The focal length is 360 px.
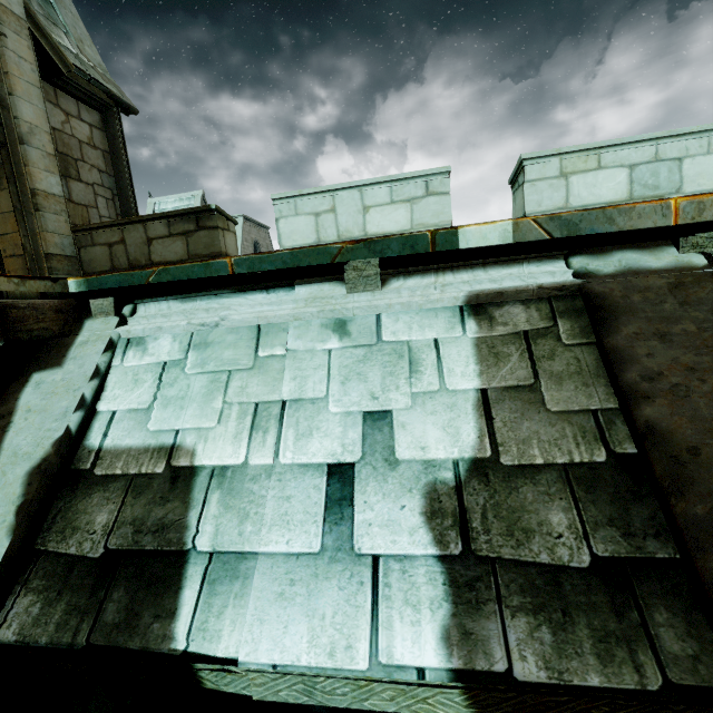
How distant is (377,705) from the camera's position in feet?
4.59

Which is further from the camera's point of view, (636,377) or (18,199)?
(18,199)

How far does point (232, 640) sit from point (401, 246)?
2.11m

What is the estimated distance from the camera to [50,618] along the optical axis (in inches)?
63.8

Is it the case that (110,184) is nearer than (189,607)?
No

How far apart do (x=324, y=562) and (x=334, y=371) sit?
0.96 m

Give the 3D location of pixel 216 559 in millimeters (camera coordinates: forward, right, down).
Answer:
(1660, -651, 947)

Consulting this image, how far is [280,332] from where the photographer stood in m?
2.24

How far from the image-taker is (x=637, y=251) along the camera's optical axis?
2037mm

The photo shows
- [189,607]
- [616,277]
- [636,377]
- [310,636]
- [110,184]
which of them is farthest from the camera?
[110,184]

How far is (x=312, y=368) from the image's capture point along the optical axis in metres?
2.10

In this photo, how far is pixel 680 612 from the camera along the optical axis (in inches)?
49.8

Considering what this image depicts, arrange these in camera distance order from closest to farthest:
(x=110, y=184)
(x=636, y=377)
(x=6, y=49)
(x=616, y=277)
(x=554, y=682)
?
(x=554, y=682) < (x=636, y=377) < (x=616, y=277) < (x=6, y=49) < (x=110, y=184)

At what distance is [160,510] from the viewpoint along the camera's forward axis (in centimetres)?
183

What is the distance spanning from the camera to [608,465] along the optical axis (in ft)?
5.19

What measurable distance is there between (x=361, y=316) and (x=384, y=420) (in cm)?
67

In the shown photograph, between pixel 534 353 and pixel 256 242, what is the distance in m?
37.6

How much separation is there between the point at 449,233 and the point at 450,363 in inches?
31.0

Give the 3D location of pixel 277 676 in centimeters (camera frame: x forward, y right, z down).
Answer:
(145, -32, 130)

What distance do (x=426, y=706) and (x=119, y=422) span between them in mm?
2113

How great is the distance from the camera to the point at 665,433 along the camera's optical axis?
1.51 m

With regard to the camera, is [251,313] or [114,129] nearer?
[251,313]

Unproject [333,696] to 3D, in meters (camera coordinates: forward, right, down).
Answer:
(1.43, -0.09, 1.36)
